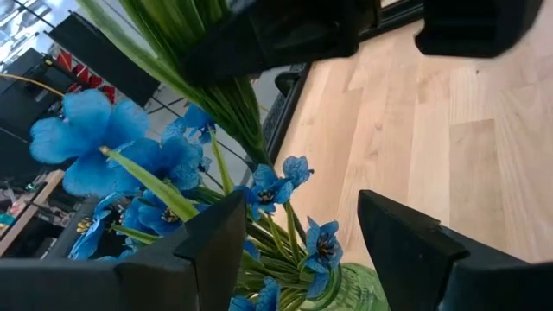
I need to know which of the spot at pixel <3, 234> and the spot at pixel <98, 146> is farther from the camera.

spot at pixel <3, 234>

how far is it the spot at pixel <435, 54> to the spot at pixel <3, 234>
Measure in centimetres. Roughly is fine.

264

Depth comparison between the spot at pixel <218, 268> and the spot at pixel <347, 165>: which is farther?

spot at pixel <347, 165>

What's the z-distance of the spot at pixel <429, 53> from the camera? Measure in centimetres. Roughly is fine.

11

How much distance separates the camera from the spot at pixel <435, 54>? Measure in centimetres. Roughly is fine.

11

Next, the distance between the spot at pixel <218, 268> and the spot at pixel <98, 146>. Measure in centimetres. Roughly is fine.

9

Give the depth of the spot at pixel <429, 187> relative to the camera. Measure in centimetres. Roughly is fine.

34

